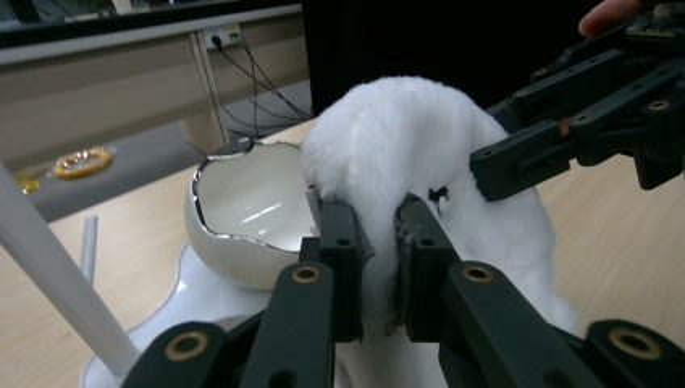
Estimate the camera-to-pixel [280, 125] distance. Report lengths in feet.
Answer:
6.8
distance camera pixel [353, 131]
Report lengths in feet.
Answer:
0.3
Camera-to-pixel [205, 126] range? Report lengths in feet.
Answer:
5.8
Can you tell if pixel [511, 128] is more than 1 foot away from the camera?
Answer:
No
